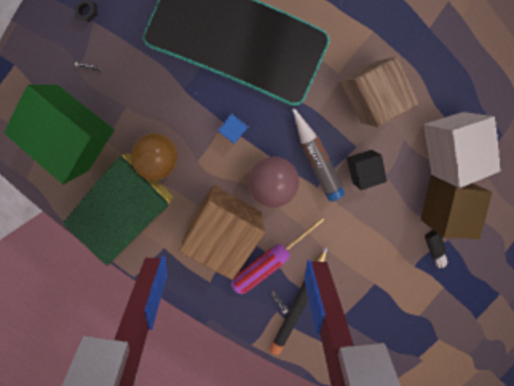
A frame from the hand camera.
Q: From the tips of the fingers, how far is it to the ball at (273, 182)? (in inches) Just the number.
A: 4.0
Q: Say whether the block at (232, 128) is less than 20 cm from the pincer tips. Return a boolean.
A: True
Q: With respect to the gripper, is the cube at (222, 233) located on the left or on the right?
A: left
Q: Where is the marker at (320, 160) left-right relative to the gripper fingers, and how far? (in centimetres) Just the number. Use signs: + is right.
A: 7.0
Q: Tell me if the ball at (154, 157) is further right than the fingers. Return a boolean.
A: False
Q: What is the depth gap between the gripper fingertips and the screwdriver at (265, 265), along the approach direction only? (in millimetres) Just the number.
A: 108
